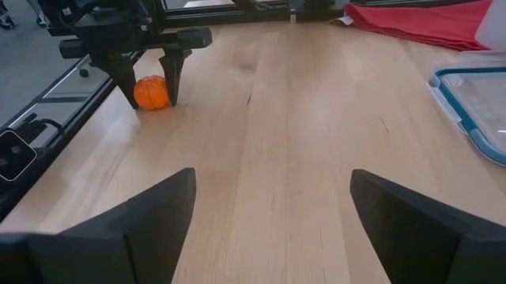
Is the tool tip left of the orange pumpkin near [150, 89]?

no

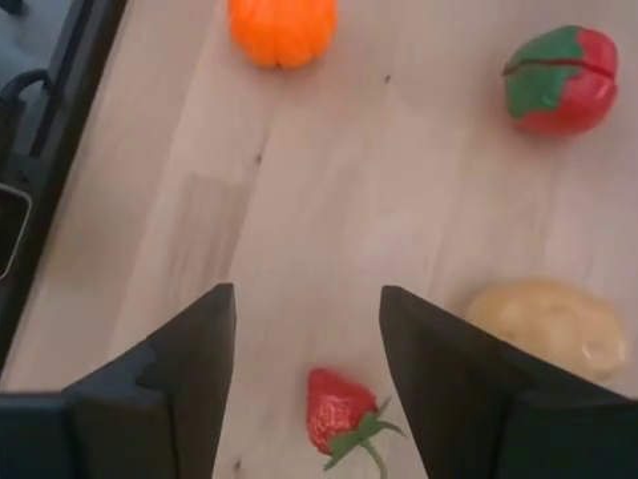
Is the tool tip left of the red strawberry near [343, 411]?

yes

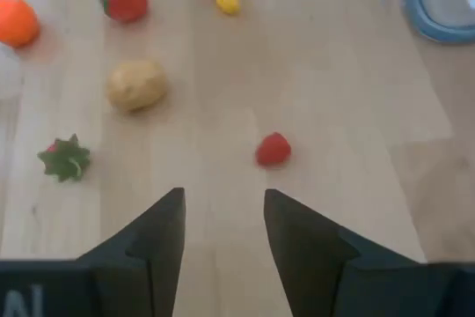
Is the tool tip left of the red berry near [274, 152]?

yes

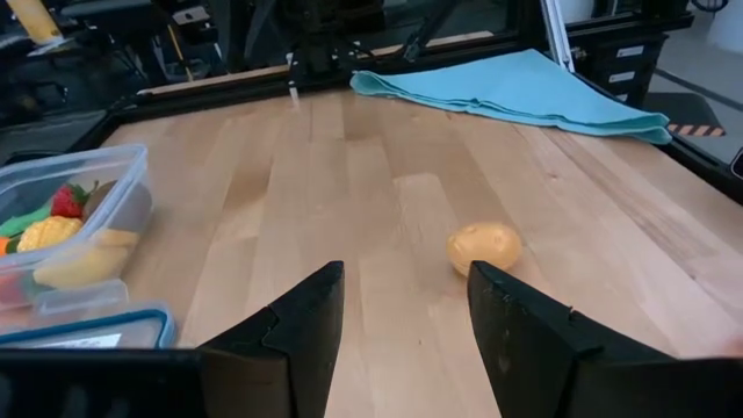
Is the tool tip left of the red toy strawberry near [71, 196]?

no

